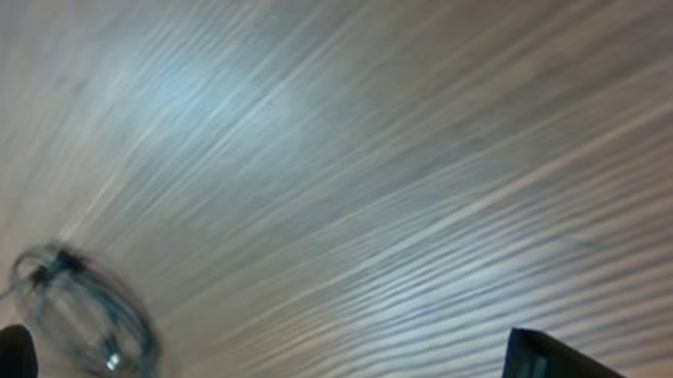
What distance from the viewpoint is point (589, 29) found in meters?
0.166

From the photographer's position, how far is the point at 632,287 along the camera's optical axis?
214 mm

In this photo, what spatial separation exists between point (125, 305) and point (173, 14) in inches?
9.53

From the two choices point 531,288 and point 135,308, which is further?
point 135,308

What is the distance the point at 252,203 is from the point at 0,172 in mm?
209

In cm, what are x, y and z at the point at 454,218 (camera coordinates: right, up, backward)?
(5.0, -1.3, -22.3)

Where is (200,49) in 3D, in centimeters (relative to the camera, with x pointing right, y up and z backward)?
(-6.2, 6.4, -21.8)

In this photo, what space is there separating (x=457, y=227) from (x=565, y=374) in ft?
0.467

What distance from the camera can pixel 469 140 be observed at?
7.90 inches

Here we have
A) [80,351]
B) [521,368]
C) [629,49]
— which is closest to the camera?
[521,368]

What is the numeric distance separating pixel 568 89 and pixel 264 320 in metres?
0.217

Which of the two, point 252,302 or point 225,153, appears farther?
point 252,302

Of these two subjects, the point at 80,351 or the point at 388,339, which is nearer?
the point at 388,339

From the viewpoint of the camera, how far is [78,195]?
12.19 inches

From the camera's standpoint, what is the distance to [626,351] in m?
0.233

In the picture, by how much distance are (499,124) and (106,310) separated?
328 mm

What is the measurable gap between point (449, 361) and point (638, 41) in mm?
181

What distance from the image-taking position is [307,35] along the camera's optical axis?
0.197 m

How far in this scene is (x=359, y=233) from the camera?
0.807 feet

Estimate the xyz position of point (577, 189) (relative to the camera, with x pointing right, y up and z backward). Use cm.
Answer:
(9.0, 0.0, -19.8)

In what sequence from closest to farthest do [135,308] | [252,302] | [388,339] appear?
[388,339], [252,302], [135,308]

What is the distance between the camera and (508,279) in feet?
0.761

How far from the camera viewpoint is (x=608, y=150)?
0.611 feet
